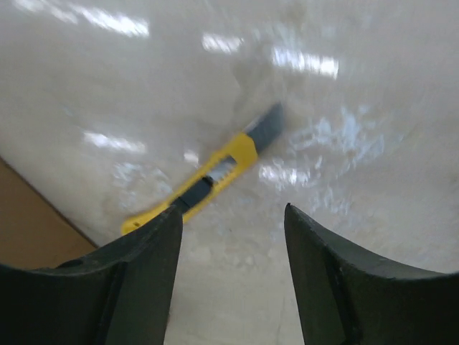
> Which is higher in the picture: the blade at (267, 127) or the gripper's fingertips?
the blade at (267, 127)
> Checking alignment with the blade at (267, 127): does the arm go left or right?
right
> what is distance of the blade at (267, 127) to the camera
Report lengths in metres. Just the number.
0.192
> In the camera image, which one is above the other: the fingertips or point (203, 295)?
the fingertips
